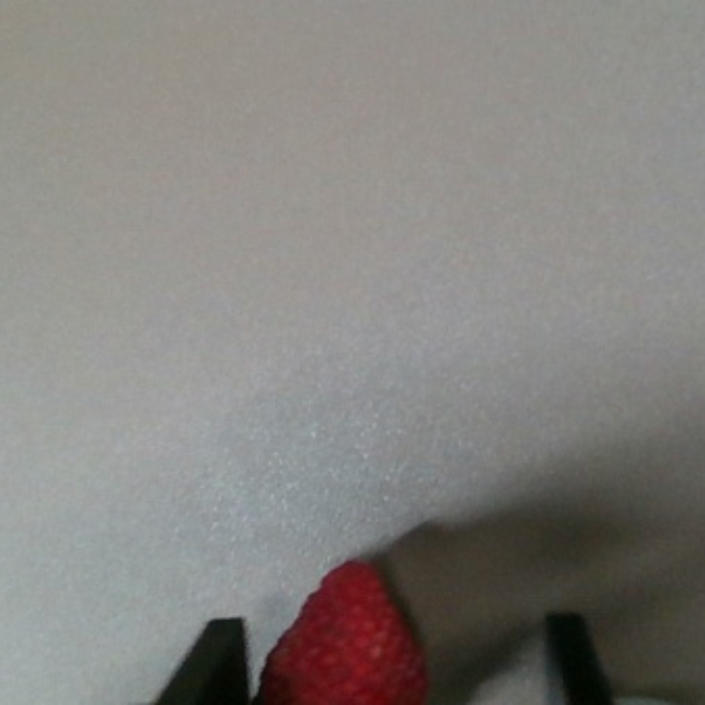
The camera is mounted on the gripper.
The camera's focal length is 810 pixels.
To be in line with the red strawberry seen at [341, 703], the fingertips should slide 0.008 m to the left.
